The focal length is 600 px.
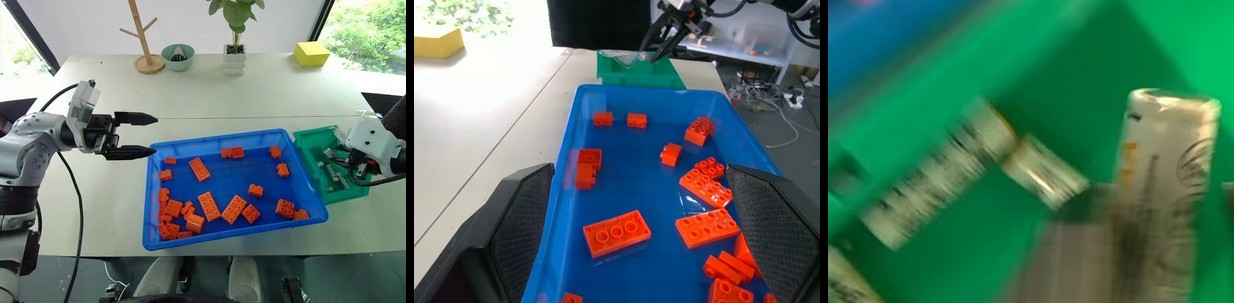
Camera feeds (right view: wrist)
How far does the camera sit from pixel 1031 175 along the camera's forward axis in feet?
0.590

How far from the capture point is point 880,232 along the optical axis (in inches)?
6.59

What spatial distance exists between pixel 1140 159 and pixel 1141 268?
0.060ft

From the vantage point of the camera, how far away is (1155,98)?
97 mm

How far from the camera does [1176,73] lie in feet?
0.609

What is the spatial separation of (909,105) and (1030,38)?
0.025 metres

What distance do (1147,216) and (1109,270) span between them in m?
0.032

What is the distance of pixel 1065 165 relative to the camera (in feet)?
0.600

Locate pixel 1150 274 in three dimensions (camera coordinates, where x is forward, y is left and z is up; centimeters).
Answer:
(9.8, -2.0, -2.0)

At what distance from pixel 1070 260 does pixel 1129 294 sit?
34 mm

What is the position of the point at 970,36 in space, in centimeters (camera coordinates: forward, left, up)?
(10.7, 1.0, 2.0)

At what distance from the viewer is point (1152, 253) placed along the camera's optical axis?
9.8 centimetres

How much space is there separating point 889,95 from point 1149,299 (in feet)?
0.181

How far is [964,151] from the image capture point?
17.4 centimetres

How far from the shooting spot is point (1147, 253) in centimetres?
9.8

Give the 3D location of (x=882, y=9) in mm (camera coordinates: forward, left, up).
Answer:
(111, 26, 26)

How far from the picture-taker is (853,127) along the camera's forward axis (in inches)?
3.96
